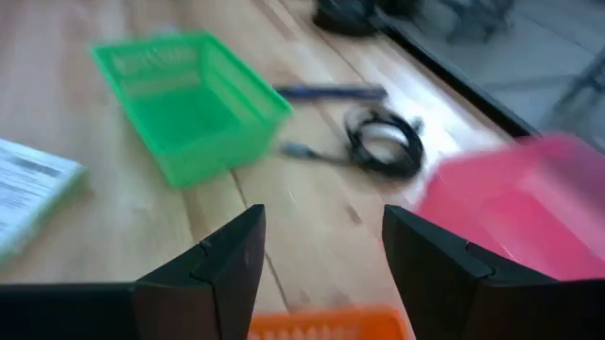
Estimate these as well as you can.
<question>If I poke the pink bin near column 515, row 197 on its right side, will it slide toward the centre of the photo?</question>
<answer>yes</answer>
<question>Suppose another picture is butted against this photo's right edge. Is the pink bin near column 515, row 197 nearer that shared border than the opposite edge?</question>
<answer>yes</answer>
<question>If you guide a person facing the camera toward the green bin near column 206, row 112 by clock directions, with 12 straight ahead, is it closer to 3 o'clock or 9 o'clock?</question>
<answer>3 o'clock</answer>
